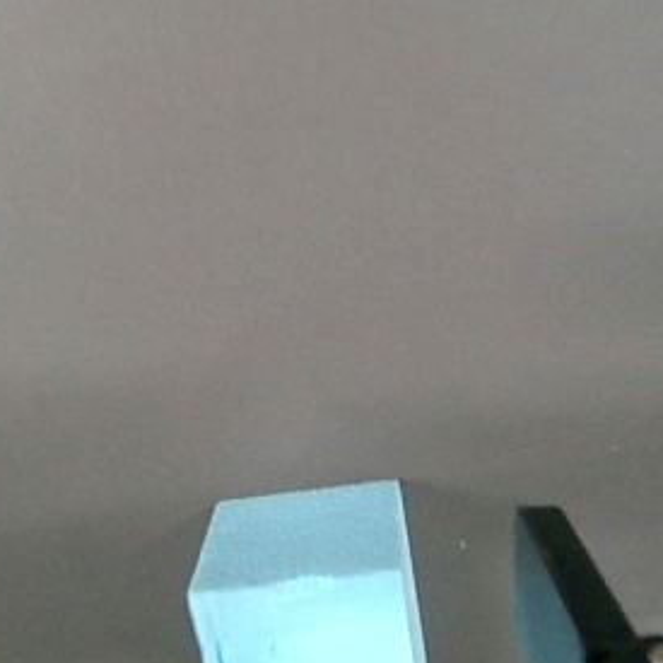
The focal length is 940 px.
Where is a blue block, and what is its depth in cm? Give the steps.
Position in the image: (314, 644)
Edges: (202, 658), (420, 631)
Apparent span = sqrt((420 - 202)^2 + (658 - 631)^2) = 220 px
Physical span ≈ 5.8 cm
Distance from the camera = focal length * physical span / apparent span = 940 * 5.8 / 220 = 24.8 cm
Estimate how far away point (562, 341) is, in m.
0.288
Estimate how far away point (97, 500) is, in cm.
30.2
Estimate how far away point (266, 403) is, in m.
0.295
